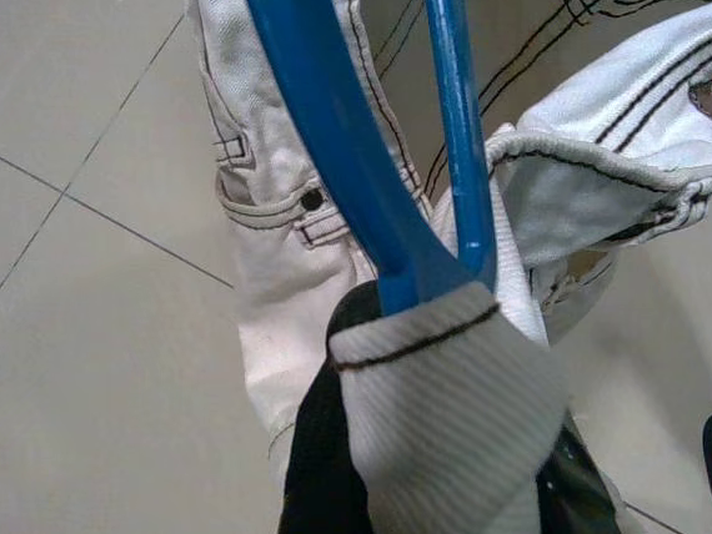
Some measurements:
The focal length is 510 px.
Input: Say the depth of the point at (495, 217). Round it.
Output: 3 in
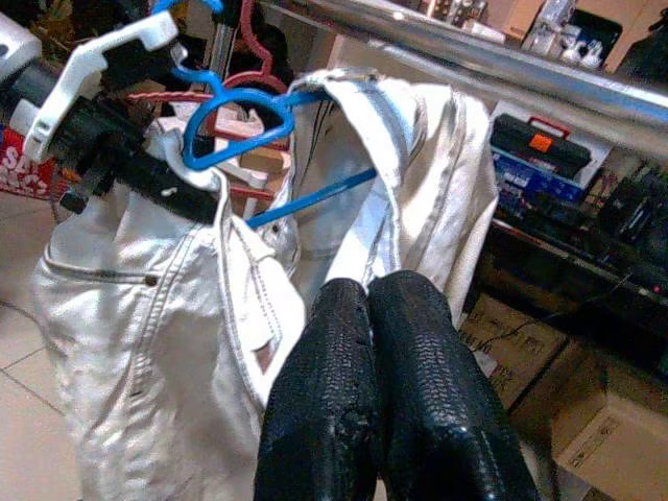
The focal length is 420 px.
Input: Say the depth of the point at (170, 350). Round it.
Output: 13 in
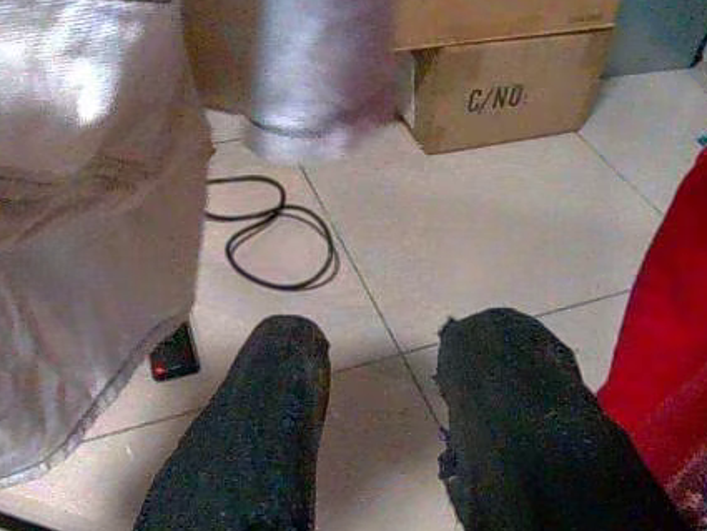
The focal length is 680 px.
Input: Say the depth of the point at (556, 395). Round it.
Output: 3 in
